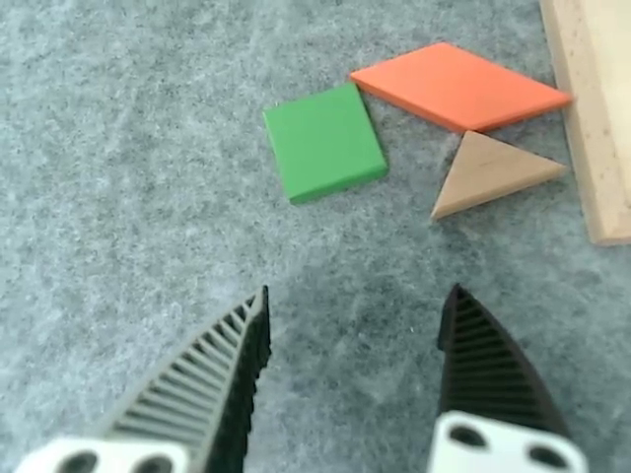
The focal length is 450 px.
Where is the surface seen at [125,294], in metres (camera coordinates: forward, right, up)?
(0.145, -0.058, -0.020)

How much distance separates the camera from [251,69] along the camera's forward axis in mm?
158

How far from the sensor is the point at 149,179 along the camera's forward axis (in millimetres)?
152

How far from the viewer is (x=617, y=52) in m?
0.143

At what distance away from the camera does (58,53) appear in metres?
0.166

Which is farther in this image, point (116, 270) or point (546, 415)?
point (116, 270)

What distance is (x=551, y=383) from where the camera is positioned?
0.128 meters

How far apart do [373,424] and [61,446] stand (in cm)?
8.5

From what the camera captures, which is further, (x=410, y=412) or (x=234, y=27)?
(x=234, y=27)

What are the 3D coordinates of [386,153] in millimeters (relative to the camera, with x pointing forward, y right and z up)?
(148, 27, 26)

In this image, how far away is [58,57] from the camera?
0.165 metres

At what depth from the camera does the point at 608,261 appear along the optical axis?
0.134 m

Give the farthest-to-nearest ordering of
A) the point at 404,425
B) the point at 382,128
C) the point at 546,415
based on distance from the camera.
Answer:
the point at 382,128 → the point at 404,425 → the point at 546,415

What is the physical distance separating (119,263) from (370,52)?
0.111 meters

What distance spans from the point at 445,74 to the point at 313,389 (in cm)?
10.9

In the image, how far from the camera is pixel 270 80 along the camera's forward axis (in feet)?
0.512

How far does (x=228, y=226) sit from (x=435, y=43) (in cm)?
9.4
